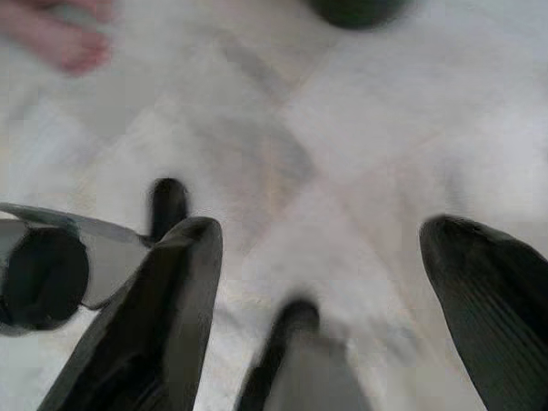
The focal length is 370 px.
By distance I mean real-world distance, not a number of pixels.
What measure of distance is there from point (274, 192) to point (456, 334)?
20.84 inches

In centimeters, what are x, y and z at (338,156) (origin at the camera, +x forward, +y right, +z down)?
(60.2, 10.6, -8.1)

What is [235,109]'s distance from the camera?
24.70 inches

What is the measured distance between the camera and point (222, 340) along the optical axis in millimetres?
618

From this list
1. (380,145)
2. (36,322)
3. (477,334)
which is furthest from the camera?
(380,145)

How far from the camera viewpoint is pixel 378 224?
593 mm

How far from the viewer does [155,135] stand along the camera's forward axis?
646 mm

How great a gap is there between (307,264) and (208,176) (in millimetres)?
222

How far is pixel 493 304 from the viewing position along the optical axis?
0.069 meters

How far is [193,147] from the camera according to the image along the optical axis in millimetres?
632

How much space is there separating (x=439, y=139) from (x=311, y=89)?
0.739 ft

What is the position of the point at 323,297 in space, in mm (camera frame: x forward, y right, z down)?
(597, 79, 149)

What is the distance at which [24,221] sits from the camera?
292 mm

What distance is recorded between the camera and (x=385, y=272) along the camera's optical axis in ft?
1.940

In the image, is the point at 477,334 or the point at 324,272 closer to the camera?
the point at 477,334

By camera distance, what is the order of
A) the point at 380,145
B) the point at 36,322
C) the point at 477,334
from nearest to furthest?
the point at 477,334, the point at 36,322, the point at 380,145

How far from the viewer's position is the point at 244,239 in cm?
61.4

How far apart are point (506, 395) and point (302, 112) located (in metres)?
0.577

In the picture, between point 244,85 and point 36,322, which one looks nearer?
point 36,322

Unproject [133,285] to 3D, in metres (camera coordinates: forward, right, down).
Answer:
(0.066, -0.025, 0.014)

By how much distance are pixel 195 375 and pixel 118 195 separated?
2.068 ft

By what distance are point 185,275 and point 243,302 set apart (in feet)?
1.854

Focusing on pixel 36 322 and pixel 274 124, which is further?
pixel 274 124
